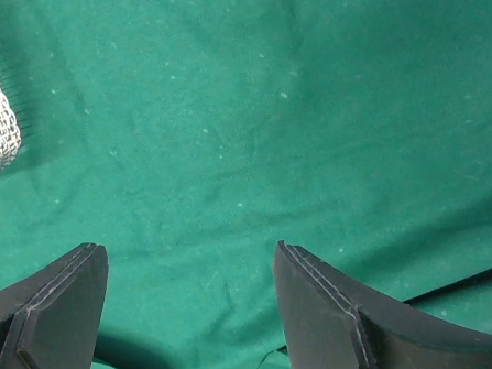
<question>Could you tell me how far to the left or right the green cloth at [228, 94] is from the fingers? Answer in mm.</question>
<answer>right by 24mm</answer>
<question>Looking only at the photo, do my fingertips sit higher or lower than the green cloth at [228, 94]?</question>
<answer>lower</answer>
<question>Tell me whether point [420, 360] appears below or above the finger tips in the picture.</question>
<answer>below</answer>
